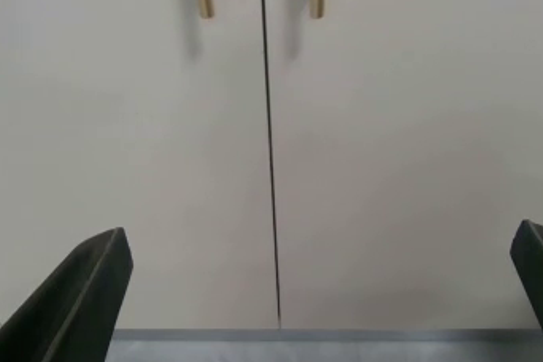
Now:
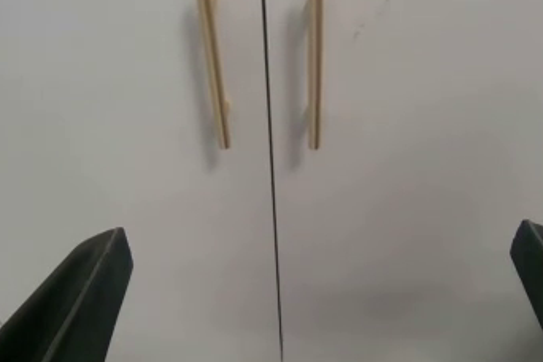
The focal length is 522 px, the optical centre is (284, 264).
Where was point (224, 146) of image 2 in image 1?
[206, 16]
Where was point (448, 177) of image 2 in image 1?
[475, 66]
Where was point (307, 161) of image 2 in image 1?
[307, 43]
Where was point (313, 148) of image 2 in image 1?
[314, 18]
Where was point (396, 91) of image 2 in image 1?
out of view
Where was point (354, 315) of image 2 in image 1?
[361, 256]
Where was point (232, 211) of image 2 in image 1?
[219, 116]
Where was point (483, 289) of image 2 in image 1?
[509, 222]
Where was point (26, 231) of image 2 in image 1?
out of view
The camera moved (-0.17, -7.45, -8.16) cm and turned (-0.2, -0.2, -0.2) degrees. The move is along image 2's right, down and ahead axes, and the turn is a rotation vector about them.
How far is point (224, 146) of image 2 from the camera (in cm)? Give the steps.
Match in image 1: (206, 16)
Lens distortion: small
With the camera's turn undone = (206, 16) rotated by (0.2, 0.2, 0.2) degrees = (209, 14)
Disparity in y = 14 − 146 = -132 px
Pixels from centre = 14 − 264 = -250 px
Depth = (focal length × move down − pixels from centre × move ahead) / disparity = (522 × (-7.45) − (-250) × (-8.16)) / (-132) = (-3888.9 − 2040) / (-132) = -5928.9 / (-132) = 44.9 cm
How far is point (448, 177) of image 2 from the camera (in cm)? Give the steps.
Match in image 1: (475, 66)
Lens distortion: small
With the camera's turn undone = (475, 66) rotated by (0.2, 0.2, 0.2) degrees = (478, 64)
Disparity in y = 64 − 177 = -113 px
Pixels from centre = 64 − 264 = -200 px
Depth = (focal length × move down − pixels from centre × move ahead) / disparity = (522 × (-7.45) − (-200) × (-8.16)) / (-113) = (-3888.9 − 1632) / (-113) = -5520.9 / (-113) = 48.9 cm
